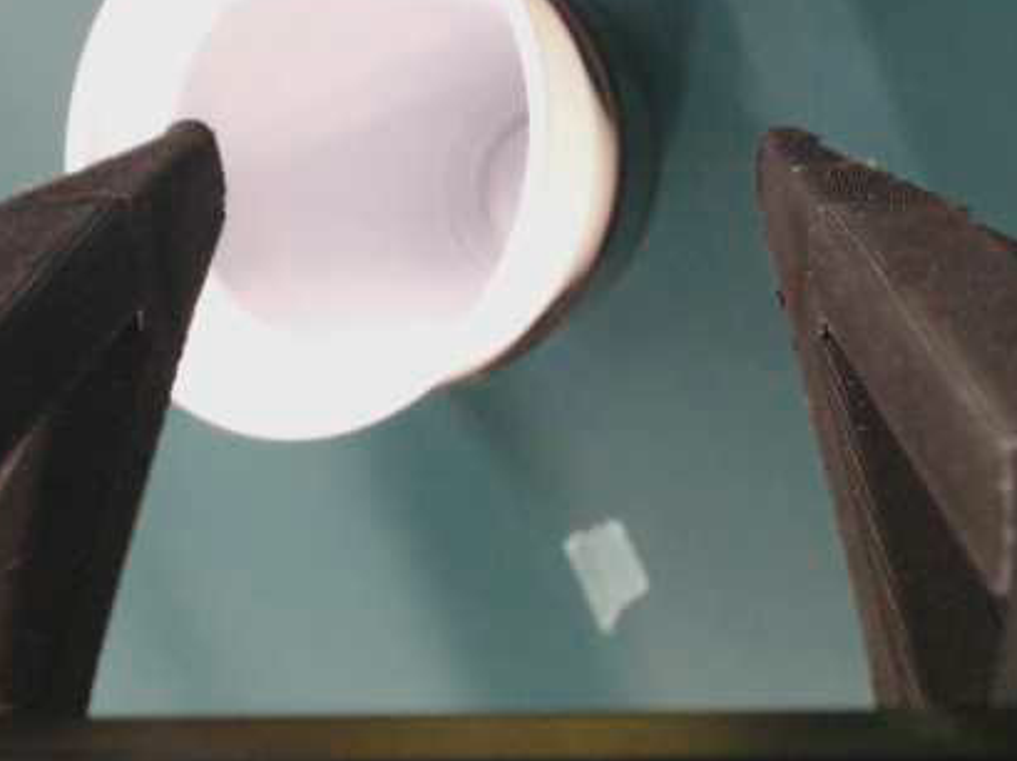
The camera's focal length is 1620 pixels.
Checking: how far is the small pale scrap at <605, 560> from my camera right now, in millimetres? 308 millimetres
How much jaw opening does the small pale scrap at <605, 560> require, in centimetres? 1.2 centimetres
